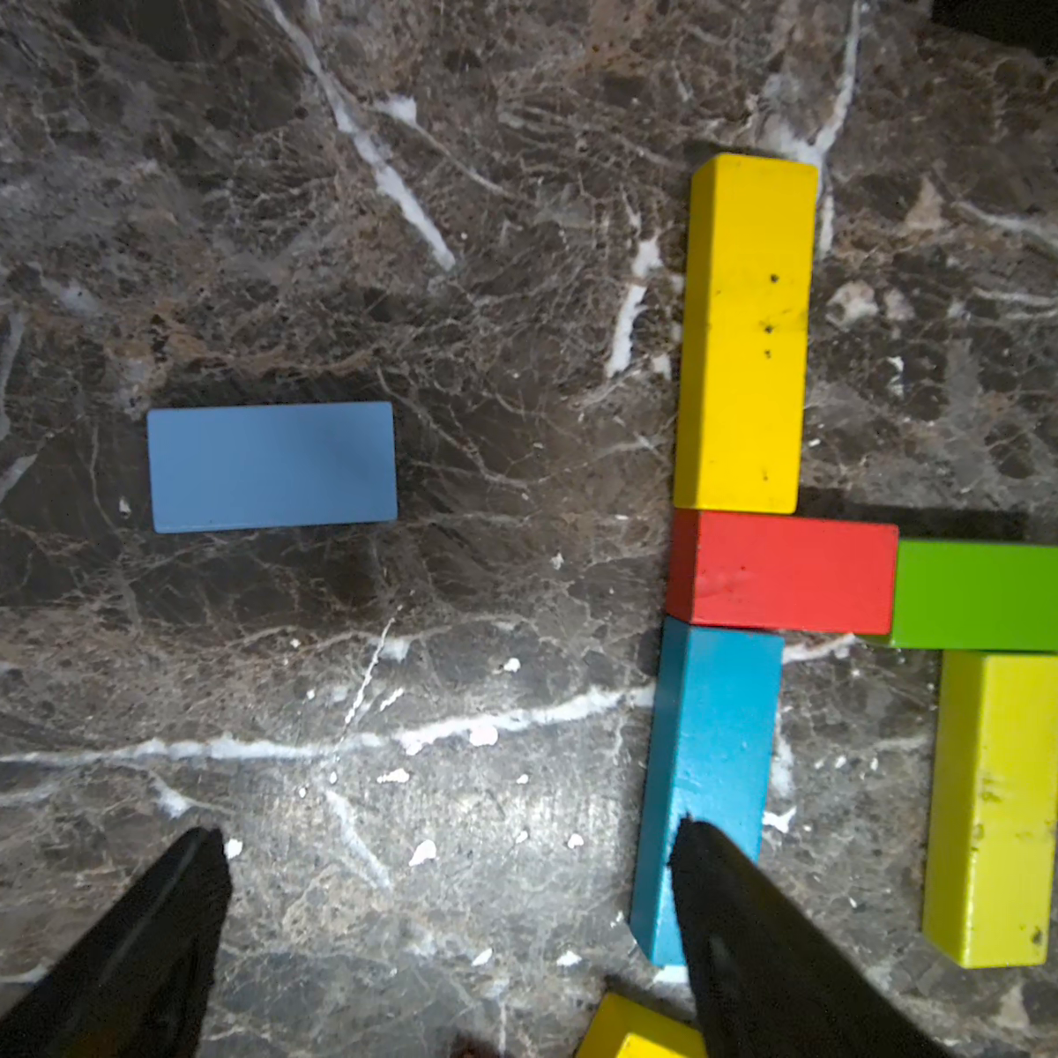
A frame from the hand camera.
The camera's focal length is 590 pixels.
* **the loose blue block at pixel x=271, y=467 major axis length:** 60 mm
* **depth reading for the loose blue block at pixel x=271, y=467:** 149 mm
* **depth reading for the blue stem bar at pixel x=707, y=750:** 163 mm
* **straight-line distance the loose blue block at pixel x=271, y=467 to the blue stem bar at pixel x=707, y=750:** 137 mm
